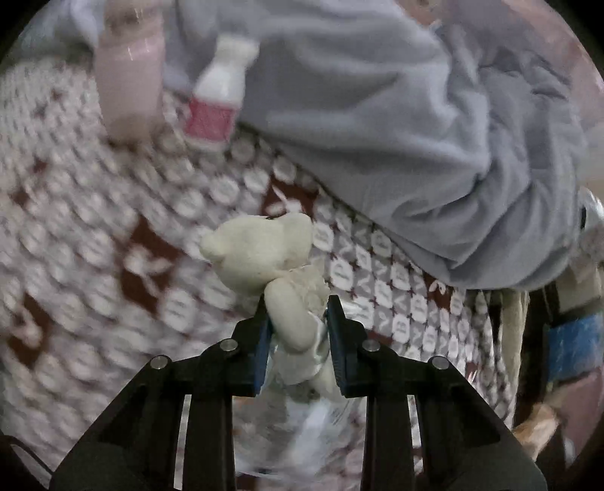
depth check: the pink label at 212,121 beyond the rumpled grey-blue duvet at 396,113?
(A) No
(B) Yes
Answer: B
What's the depth to the cream teddy bear at 264,249?
(A) 11 centimetres
(B) 22 centimetres
Answer: A
Is the surface at 246,306 less than 7.4 centimetres away from where the picture was taken?
(A) No
(B) Yes
Answer: A
Can you tell how far the surface at 374,220 is from the camera?
(A) 40 centimetres
(B) 68 centimetres
(C) 117 centimetres
(D) 23 centimetres
Answer: D
